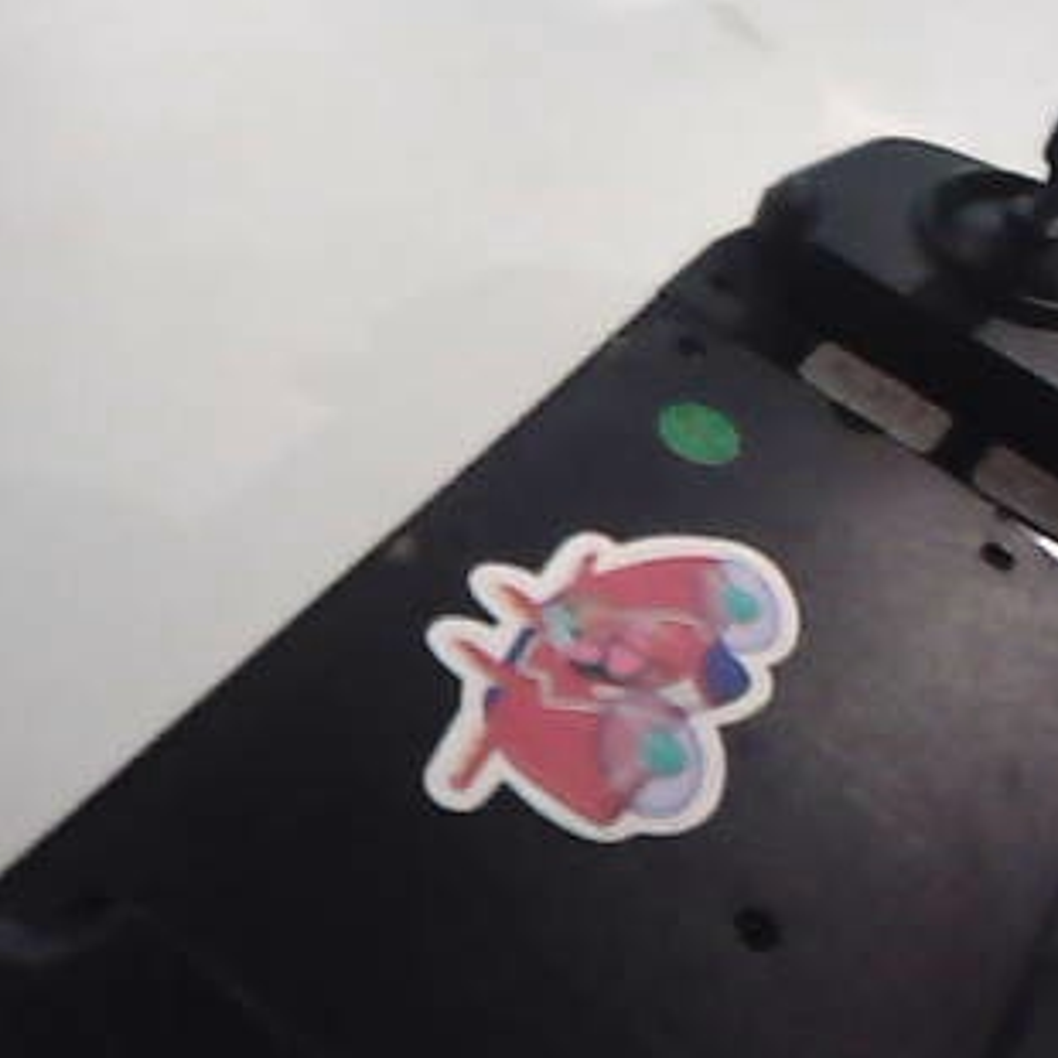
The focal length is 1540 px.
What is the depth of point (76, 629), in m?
0.173
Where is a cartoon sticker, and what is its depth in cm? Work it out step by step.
Position in the image: (619, 653)
Edges: (460, 683), (771, 693)
Size in the image = sqrt((771 - 460)**2 + (693 - 683)**2) = 311 px
True size ~ 3.4 cm
Depth = focal length * true size / size in the image = 1540 * 3.4 / 311 = 16.8 cm
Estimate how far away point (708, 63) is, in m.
0.280
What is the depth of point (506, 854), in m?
0.143
